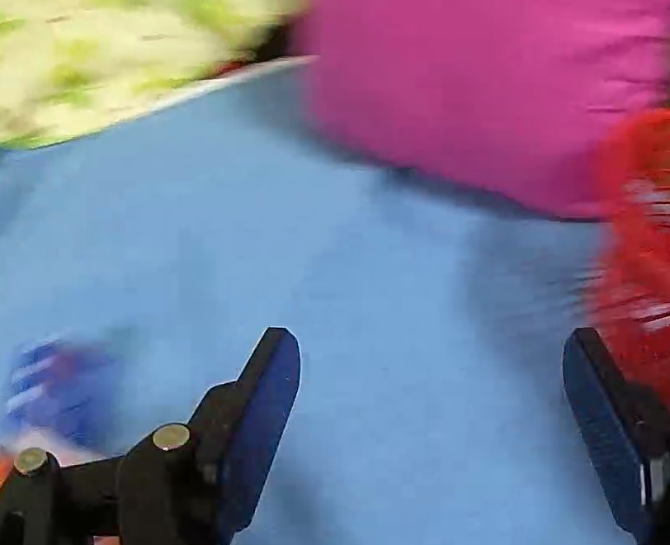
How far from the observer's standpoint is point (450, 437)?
0.31 meters

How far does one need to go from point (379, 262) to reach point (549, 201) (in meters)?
0.15

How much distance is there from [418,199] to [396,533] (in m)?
0.31

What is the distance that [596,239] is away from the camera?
0.41 meters

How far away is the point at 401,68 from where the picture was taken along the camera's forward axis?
14.88 inches

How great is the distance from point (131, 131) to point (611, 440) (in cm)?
71.0

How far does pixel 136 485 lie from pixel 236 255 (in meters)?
0.38

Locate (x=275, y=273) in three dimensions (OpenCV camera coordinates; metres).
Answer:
(-0.050, 0.002, 0.423)

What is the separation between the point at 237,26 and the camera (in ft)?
2.57

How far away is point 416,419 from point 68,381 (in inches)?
9.90

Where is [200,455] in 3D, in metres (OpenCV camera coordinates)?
(-0.024, 0.031, 0.081)

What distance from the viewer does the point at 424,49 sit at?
354 millimetres

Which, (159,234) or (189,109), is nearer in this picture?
(159,234)

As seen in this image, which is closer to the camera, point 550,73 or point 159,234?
point 550,73

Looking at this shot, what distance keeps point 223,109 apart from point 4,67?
0.41 metres

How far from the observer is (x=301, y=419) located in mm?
331

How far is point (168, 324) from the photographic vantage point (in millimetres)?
400

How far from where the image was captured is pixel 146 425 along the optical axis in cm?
33.9

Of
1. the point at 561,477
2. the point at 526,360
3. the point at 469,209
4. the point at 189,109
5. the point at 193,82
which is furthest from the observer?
the point at 193,82

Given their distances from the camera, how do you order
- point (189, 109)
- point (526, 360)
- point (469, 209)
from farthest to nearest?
point (189, 109) → point (469, 209) → point (526, 360)

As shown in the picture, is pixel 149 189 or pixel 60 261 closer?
pixel 60 261

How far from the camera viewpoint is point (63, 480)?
77 millimetres

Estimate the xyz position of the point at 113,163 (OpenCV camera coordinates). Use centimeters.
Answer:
(-29.4, -13.1, 60.5)
